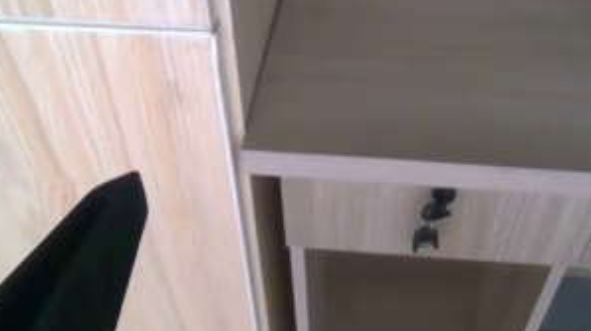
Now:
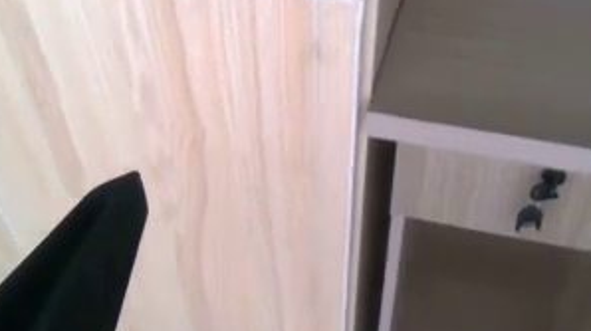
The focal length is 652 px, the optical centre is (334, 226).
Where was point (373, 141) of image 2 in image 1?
[256, 178]
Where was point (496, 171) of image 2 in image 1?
[386, 195]
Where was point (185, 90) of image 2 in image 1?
[43, 145]
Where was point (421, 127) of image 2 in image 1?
[301, 160]
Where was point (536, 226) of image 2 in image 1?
[433, 245]
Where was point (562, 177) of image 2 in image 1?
[452, 194]
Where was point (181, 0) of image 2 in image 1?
[19, 53]
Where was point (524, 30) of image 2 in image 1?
[401, 43]
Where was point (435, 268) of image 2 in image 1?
[356, 280]
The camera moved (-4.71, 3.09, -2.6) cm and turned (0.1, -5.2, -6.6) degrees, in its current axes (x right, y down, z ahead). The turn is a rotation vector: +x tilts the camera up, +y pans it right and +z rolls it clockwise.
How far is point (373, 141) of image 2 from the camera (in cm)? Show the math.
In image 1: (256, 178)
Lens distortion: small
Corrected for the turn = (256, 178) rotated by (-0.1, 5.2, 6.6) degrees = (321, 174)
Shift in x = 321 − 373 = -52 px
Pixels from centre = 321 − 334 = -13 px
Depth = (focal length × move right − pixels from centre × move ahead) ÷ shift = (652 × (-4.71) − (-13) × (-2.6)) ÷ (-52) = (-3070.92 − 33.8) ÷ (-52) = -3104.72 ÷ (-52) = 59.7 cm
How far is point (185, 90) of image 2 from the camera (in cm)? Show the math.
In image 1: (43, 145)
Lens distortion: small
Corrected for the turn = (43, 145) rotated by (-0.1, 5.2, 6.6) degrees = (122, 120)
Shift in x = 122 − 185 = -63 px
Pixels from centre = 122 − 334 = -212 px
Depth = (focal length × move right − pixels from centre × move ahead) ÷ shift = (652 × (-4.71) − (-212) × (-2.6)) ÷ (-63) = (-3070.92 − 551.2) ÷ (-63) = -3622.12 ÷ (-63) = 57.5 cm
